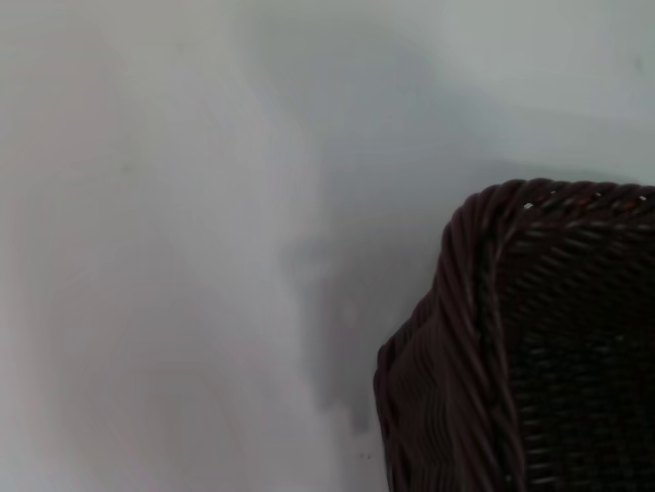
Does the surface at 247,345 lie farther from the camera than the surface at 554,135? Answer yes or no.
no

Roughly how far is the surface at 540,347 from the surface at 71,186 in the actual scene in centimetres? A rough figure will do. Leave out the unit.
25

Would the surface at 145,429 be more than 50 centimetres from the camera in this shot? Answer yes or no.
no

For this image, determine the depth of the surface at 185,178. In centimetres, please. A rough figure will do. Leave out the unit.
31

